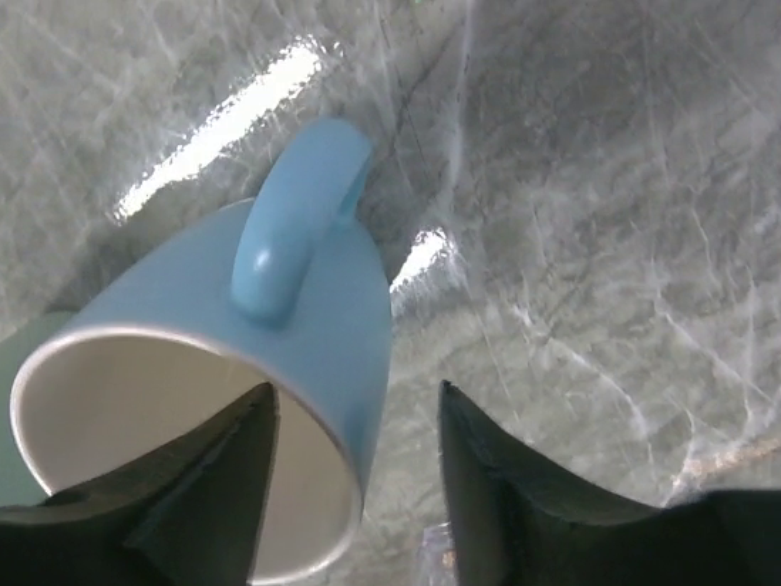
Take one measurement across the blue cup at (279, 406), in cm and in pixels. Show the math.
Real size ≈ 7.6 cm
Opposite edges: (154, 250), (362, 509)
Size in pixels = √((362 − 154)² + (509 − 250)²) = 332 px
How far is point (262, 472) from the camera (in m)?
0.128
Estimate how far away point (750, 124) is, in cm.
15.9
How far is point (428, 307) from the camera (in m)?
0.212
